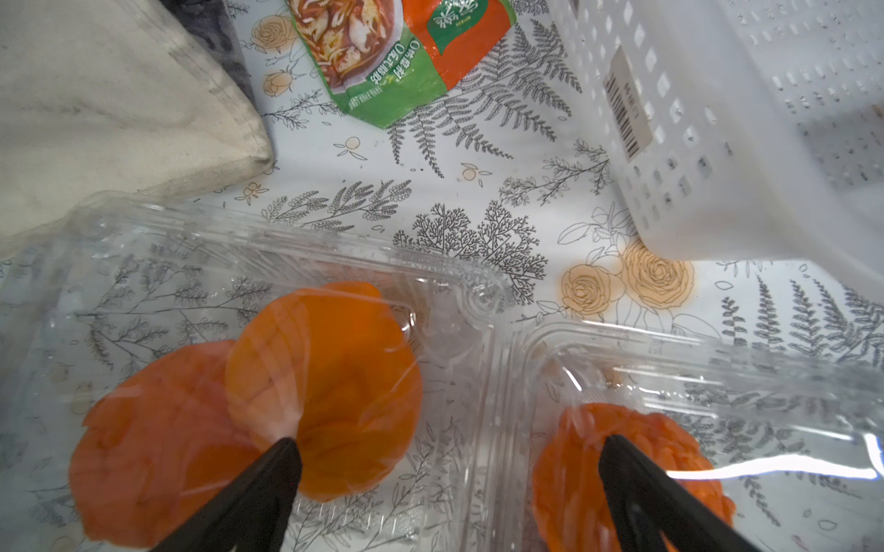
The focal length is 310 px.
With x forward, y left, z up as the camera axes, give the position of the barcode sticker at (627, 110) relative to the gripper's fingertips in centimetres.
(4.0, -7.9, 11.8)
